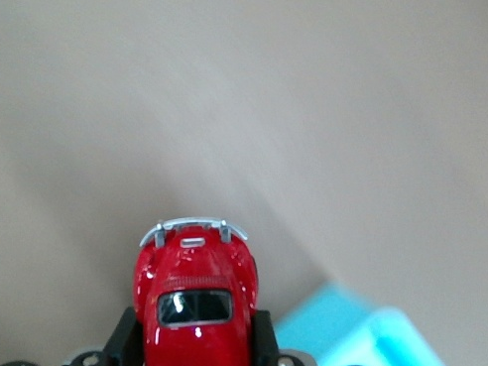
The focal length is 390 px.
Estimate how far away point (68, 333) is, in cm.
31.3
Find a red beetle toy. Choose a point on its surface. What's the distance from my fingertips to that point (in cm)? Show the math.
Where the fingertips would meet: pixel (200, 331), depth ≈ 16.4 cm
Red beetle toy: pixel (195, 282), depth ≈ 13.2 cm
Ahead = object depth − fingertip depth = 13.2 − 16.4 = -3.2 cm
Right of the fingertips ≈ 0.1 cm
Down from the fingertips ≈ -2.9 cm
Total distance = √(ahead² + right² + down²) = √((-3.2)² + 0.1² + (-2.9)²) = 4.3 cm
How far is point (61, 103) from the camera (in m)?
0.300
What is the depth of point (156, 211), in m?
0.311
